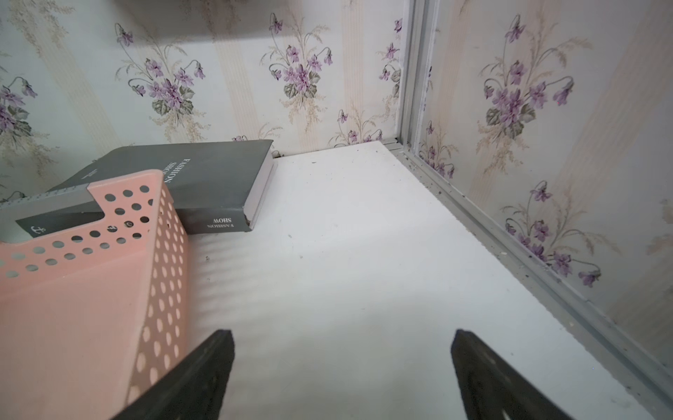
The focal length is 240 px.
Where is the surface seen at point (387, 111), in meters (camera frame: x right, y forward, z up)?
(0.107, 0.521, 0.201)

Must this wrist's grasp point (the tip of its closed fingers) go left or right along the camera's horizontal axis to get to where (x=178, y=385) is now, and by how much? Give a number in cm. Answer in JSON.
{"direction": "left", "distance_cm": 4.3}

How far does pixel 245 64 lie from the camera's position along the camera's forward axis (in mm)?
411

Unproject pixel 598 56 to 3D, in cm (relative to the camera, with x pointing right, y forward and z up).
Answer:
(25.1, 22.7, 13.8)

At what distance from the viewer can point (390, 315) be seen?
0.203 metres

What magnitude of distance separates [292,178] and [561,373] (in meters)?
0.353

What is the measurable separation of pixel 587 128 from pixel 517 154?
0.077 meters

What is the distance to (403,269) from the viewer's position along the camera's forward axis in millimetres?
238

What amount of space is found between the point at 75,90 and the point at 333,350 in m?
0.518

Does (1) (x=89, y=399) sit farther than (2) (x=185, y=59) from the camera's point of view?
No

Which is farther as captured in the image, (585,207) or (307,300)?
(585,207)

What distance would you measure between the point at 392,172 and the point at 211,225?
269 mm

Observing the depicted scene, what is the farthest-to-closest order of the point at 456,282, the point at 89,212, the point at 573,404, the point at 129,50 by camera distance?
the point at 129,50 > the point at 89,212 > the point at 456,282 > the point at 573,404

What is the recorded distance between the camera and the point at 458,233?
271 mm

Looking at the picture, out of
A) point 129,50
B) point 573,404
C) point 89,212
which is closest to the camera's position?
point 573,404

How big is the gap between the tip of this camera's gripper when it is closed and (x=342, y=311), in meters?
0.118

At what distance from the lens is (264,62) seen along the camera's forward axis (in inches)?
16.38

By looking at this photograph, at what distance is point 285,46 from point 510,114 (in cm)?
37.0

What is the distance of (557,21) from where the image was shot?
0.253 m

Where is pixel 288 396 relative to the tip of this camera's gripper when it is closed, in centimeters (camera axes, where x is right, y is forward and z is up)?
(-3.6, 6.8, -7.1)

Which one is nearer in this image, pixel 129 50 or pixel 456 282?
pixel 456 282

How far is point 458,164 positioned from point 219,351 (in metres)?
0.446

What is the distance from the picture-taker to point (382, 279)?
0.758ft

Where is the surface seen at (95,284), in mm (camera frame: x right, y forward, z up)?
(-246, 238, -71)

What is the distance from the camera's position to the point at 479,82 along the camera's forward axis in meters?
0.357

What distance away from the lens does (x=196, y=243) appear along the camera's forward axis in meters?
0.278

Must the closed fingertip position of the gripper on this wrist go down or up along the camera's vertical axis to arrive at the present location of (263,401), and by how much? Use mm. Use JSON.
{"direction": "down", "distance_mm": 73}
